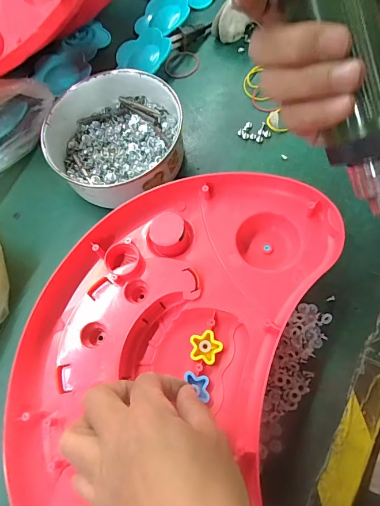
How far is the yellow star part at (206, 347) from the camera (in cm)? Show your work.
Endpoints: (208, 329), (208, 365)
Physical size: about 3.0 cm
Apparent size = 365 - 329 = 36 px
Focal length: about 350 px
Depth = focal length * physical size / apparent size = 350 * 3.0 / 36 = 29.2 cm
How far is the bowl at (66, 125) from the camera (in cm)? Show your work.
Endpoints: (40, 139), (182, 139)
Physical size: about 15.0 cm
Apparent size = 182 - 40 = 142 px
Depth = focal length * physical size / apparent size = 350 * 15.0 / 142 = 37.0 cm
